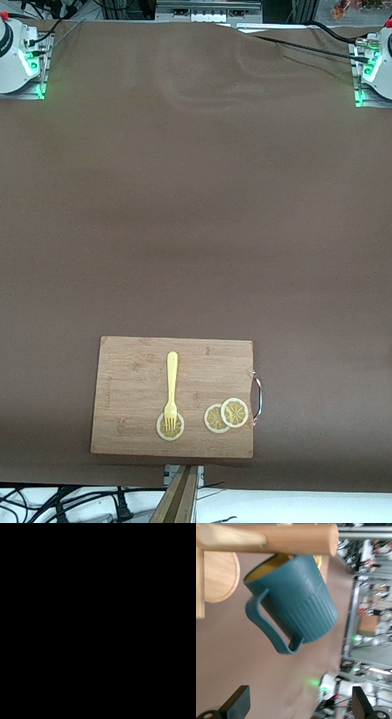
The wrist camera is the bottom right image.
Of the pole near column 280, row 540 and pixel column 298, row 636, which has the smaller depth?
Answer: The pole near column 280, row 540
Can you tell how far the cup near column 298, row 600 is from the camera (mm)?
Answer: 167 mm
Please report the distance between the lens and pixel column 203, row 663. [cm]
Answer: 39.6 cm
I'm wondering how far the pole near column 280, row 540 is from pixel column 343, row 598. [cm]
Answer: 148.5 cm
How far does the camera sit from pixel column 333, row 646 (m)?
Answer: 1.540 m
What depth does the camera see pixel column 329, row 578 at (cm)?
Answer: 107.9 cm
